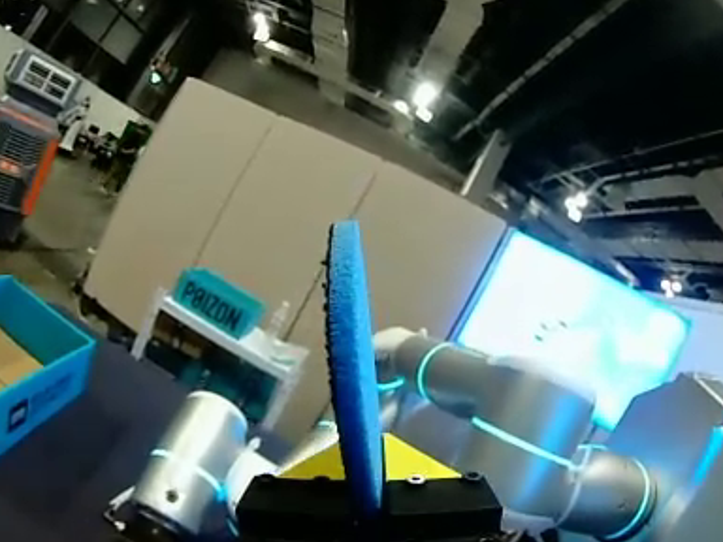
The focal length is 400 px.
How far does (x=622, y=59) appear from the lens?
305.3 cm

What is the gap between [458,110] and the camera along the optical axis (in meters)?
5.959

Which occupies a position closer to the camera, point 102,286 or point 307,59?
point 102,286

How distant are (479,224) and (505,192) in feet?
17.118

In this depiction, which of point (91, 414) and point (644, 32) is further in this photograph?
point (644, 32)

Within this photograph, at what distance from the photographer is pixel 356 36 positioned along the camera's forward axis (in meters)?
5.460

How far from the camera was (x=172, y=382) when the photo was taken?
99.2 cm

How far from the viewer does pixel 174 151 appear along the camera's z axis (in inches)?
93.30

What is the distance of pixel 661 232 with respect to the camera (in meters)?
5.096

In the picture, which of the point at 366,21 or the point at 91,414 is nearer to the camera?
the point at 91,414

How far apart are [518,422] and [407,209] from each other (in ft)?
6.394

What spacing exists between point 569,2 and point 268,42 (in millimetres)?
5512

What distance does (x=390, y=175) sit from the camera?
2245 millimetres

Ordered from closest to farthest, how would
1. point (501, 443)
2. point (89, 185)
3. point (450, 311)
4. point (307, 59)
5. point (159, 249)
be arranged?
1. point (501, 443)
2. point (450, 311)
3. point (159, 249)
4. point (89, 185)
5. point (307, 59)

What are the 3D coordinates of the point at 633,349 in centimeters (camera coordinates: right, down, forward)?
(125.0, 35.1, 149.7)

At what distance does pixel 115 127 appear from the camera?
5623 mm

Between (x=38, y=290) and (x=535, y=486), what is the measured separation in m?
3.201

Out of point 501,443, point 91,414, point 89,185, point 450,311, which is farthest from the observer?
point 89,185

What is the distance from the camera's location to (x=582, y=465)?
35.4cm

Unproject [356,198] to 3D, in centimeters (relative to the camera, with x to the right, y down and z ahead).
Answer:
(-2.8, -41.7, 226.8)

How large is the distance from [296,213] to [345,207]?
292mm

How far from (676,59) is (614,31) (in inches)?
27.10

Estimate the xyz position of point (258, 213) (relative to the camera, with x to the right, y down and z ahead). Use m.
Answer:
(-0.618, -0.347, 2.330)
